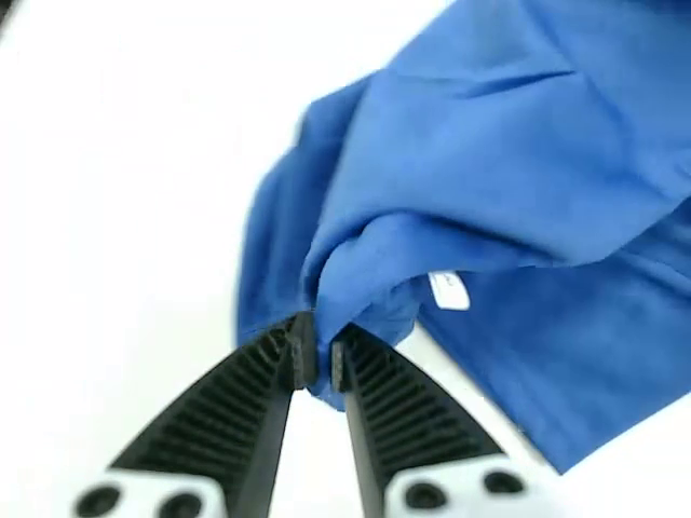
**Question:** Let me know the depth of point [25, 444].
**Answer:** 32.5 centimeters.

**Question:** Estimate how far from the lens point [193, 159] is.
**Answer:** 26.4 centimeters.

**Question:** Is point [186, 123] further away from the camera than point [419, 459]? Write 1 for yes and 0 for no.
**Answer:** 1

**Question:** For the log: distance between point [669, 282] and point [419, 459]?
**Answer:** 16.9 centimeters.

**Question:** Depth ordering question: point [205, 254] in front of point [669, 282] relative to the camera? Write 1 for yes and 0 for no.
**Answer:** 0

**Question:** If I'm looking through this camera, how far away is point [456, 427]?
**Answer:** 8.9 centimeters.

